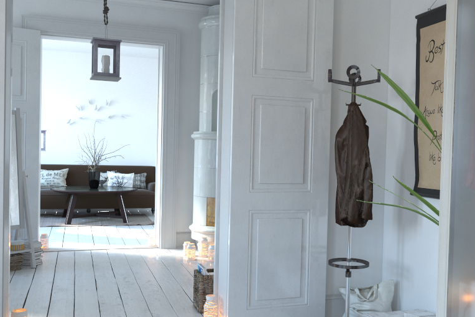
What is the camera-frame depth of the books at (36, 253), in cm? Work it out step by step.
Opposite edges: (17, 253), (40, 256)
True size across the line of sight ~ 23.1 cm
Size in the image = sqrt((40 - 17)**2 + (256 - 253)**2) = 23 px
Focal length ~ 550 px
Depth = focal length * true size / size in the image = 550 * 23.1 / 23 = 552.4 cm
